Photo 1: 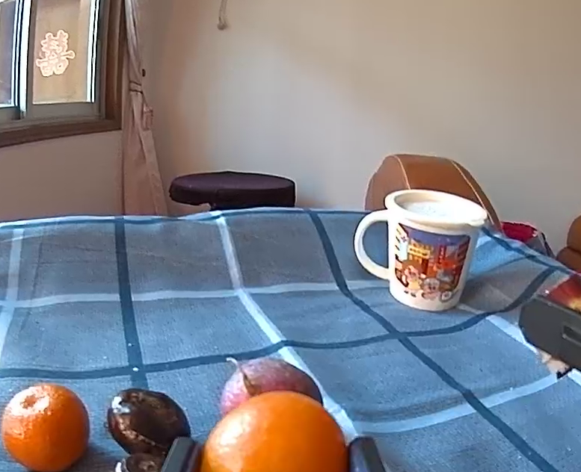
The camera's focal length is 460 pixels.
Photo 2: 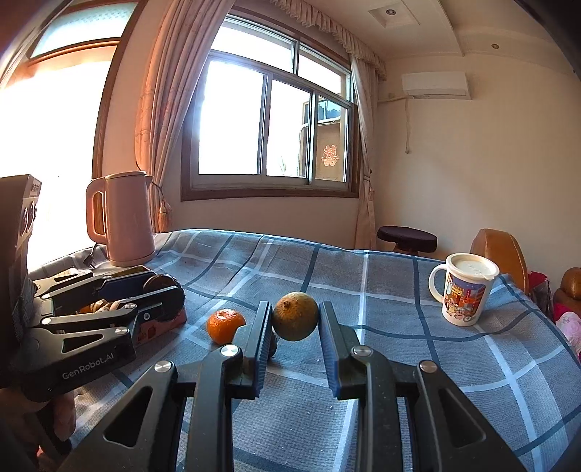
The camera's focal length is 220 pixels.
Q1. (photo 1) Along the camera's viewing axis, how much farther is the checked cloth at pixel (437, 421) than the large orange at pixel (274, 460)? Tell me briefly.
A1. Close to 0.5ft.

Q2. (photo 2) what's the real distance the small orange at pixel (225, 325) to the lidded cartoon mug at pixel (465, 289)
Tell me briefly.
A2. About 1.1ft apart.

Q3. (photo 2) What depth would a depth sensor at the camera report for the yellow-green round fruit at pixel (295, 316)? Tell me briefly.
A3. Around 0.4ft.

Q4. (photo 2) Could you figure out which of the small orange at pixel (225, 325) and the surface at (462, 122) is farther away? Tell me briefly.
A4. The surface at (462, 122) is the more distant one.

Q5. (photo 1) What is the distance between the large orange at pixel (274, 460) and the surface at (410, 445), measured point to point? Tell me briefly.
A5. Straight line: 0.5ft.

